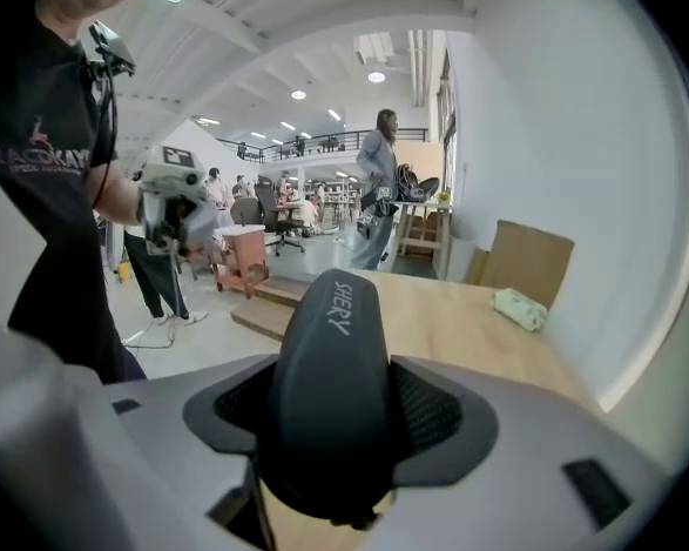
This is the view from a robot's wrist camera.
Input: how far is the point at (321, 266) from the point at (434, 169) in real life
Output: About 2.45 m
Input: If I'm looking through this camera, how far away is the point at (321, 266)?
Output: About 2.08 m
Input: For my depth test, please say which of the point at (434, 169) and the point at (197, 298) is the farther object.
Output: The point at (434, 169)
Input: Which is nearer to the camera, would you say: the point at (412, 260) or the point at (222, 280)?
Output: The point at (222, 280)
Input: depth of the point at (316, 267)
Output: About 2.05 m
